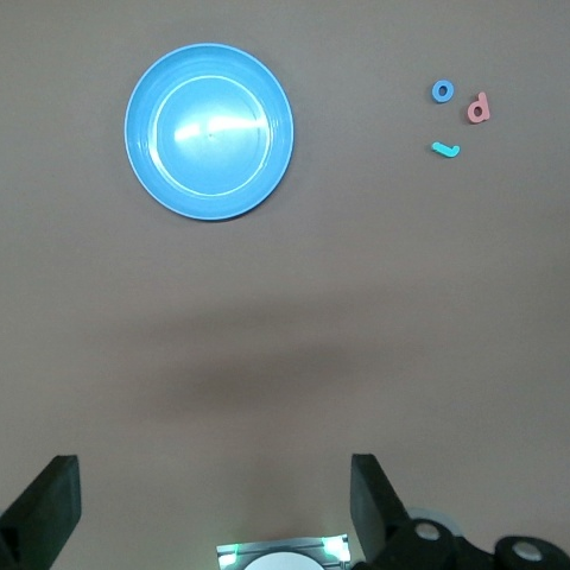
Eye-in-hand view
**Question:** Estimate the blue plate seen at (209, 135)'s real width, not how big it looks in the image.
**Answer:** 19.7 cm

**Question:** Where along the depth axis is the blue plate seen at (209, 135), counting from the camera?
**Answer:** 55.5 cm

